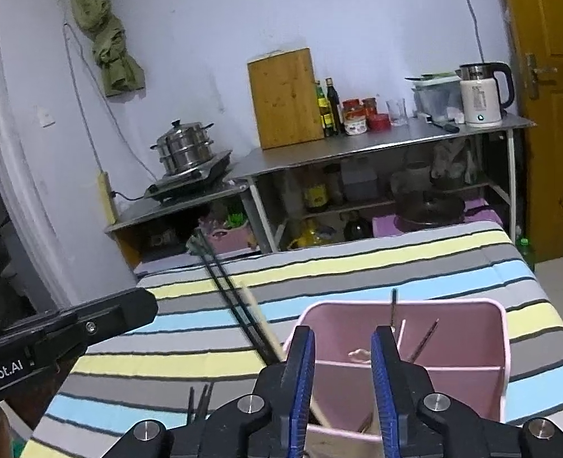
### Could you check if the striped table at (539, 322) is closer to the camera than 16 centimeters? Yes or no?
No.

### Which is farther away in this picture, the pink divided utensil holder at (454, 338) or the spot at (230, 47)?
spot at (230, 47)

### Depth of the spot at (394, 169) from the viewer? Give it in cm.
154

